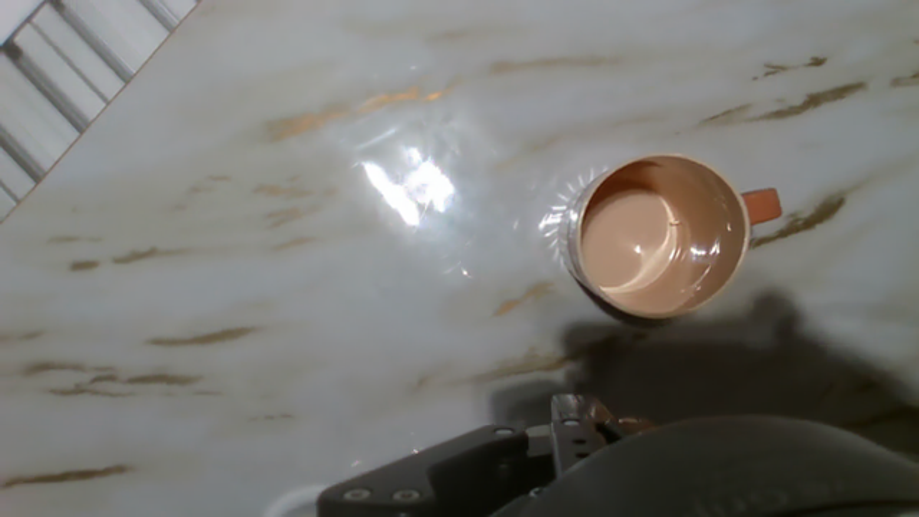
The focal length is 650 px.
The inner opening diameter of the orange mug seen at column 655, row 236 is 8 cm.
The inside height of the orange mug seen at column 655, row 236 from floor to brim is 10 cm.
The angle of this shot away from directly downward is 3°.
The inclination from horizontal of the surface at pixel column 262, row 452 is 0°.
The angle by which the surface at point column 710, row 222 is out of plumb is 2°.
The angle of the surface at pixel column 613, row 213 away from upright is 83°.
